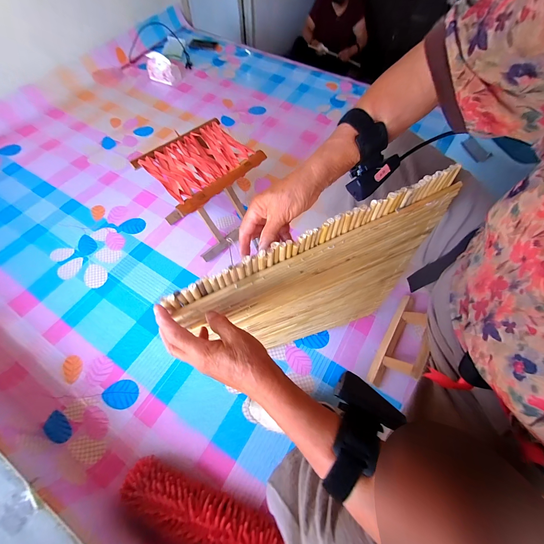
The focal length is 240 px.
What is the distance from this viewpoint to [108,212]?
2.845ft

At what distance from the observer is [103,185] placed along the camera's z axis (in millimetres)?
913

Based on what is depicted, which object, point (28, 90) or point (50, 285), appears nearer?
point (50, 285)

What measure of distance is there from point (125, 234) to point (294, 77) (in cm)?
109.2

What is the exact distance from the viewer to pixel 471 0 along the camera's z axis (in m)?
0.231

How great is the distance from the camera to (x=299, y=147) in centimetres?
104.4

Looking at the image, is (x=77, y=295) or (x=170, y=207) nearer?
(x=77, y=295)

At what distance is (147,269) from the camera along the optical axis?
2.537ft

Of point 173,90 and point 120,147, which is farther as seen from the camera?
point 173,90

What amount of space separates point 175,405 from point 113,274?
1.441 ft

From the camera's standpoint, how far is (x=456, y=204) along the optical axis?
40.2cm

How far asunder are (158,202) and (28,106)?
791mm

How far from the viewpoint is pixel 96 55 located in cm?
117.9

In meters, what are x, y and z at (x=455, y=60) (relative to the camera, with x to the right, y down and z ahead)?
(0.179, -0.206, 0.236)

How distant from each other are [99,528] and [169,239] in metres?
0.692

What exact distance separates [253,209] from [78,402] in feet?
2.234

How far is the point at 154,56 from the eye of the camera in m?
1.115

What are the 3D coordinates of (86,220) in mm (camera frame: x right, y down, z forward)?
(-647, -181, 846)

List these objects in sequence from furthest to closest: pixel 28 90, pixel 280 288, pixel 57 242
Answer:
pixel 28 90
pixel 57 242
pixel 280 288

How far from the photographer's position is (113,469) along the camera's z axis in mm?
550

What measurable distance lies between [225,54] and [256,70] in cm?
20.8

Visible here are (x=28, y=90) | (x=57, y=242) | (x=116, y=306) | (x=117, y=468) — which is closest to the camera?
(x=117, y=468)

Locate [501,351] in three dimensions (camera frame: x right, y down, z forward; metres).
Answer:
(0.219, 0.076, 0.232)
